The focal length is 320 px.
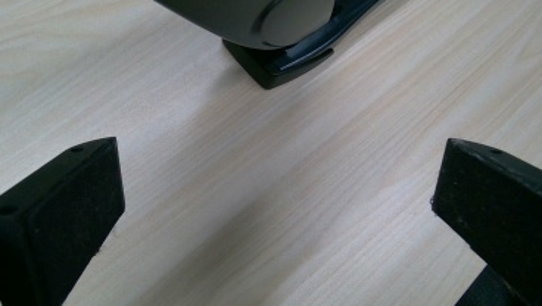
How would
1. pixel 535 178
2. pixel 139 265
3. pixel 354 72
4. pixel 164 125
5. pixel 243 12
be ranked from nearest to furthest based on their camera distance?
1. pixel 535 178
2. pixel 243 12
3. pixel 139 265
4. pixel 164 125
5. pixel 354 72

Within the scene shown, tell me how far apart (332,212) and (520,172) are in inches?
4.13

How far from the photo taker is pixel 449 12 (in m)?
0.228

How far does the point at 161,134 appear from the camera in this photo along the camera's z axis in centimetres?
16.7

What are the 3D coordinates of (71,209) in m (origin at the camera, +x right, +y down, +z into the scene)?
(-0.043, 0.012, 0.067)

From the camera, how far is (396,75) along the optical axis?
8.04 inches

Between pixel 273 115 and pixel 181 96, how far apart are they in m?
0.052

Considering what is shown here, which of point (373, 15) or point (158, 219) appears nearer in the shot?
point (158, 219)

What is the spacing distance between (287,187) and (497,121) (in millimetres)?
144

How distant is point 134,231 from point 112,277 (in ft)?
0.072

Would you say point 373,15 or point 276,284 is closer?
point 276,284

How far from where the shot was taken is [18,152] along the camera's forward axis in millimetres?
151

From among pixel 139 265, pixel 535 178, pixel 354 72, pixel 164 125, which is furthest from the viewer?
pixel 354 72

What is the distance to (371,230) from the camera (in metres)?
0.172

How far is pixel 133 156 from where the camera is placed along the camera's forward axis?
161mm

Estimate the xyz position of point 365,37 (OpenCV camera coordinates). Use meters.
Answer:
(0.061, -0.075, 0.209)

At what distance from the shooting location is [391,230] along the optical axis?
174 mm

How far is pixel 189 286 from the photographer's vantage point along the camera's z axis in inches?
5.84

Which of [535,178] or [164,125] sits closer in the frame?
[535,178]

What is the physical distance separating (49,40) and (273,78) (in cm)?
12.7

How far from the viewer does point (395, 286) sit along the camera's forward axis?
166 millimetres

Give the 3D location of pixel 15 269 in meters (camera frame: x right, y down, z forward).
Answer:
(-0.046, 0.021, 0.055)

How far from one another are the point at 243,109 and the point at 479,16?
7.34 inches
